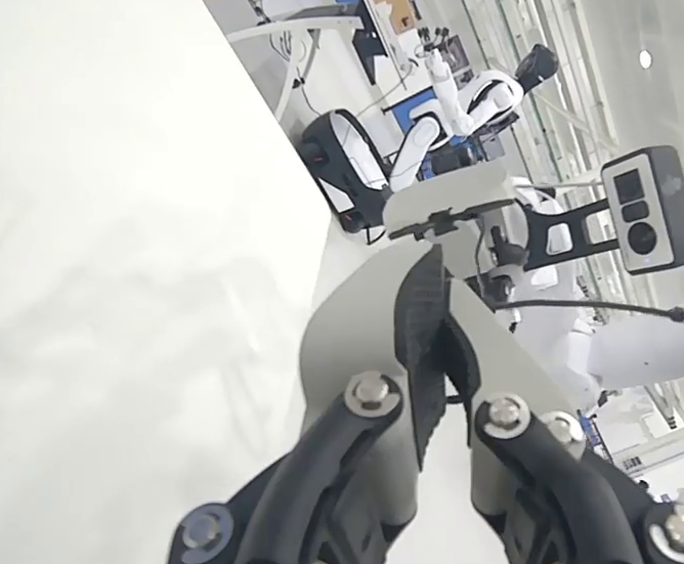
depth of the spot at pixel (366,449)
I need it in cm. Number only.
8.1
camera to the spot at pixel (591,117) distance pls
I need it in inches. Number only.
215.1
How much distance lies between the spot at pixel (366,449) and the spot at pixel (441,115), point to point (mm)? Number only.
2722
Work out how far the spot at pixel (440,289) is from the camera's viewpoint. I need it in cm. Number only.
11.8
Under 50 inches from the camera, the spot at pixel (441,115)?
No.
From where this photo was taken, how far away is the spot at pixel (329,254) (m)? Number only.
2.605
